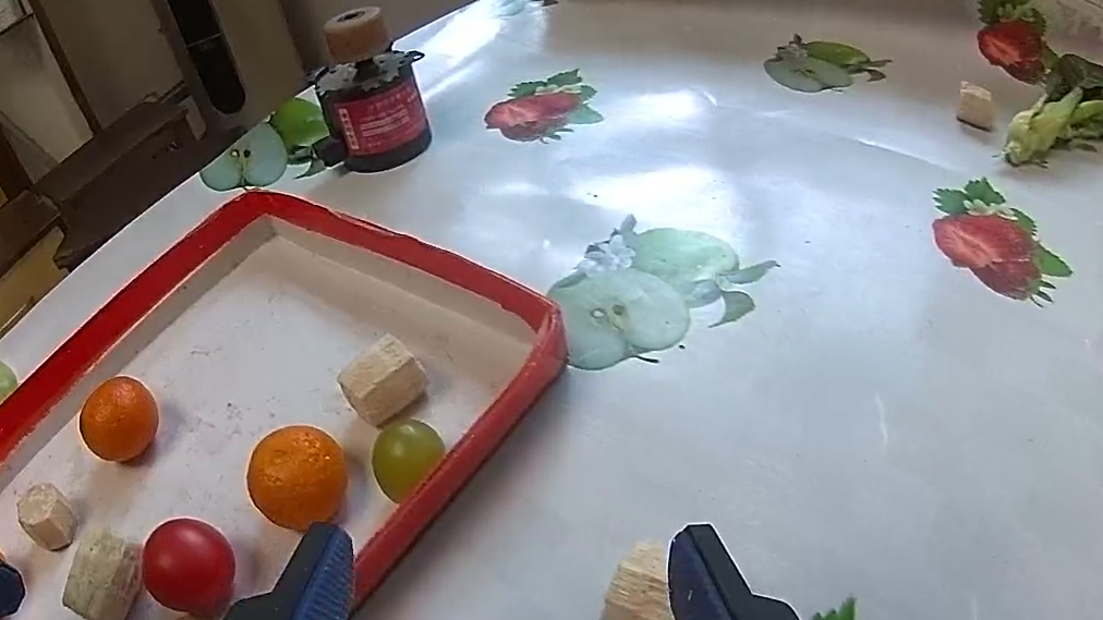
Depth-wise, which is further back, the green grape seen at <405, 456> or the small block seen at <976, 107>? the small block
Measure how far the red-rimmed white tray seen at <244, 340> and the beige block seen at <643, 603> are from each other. approximately 0.213 metres
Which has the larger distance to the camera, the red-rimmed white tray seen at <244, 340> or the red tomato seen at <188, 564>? the red-rimmed white tray
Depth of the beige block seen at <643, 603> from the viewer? approximately 0.163 metres
